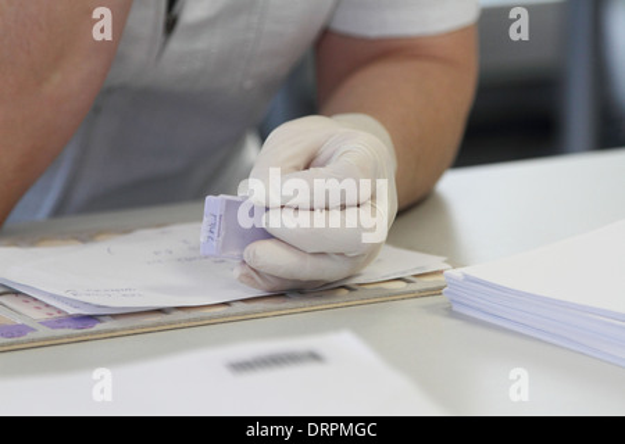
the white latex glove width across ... 0.089 m.
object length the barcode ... 0.046 m.
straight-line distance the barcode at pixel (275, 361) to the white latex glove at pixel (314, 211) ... 0.179 m.
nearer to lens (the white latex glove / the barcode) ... The barcode.
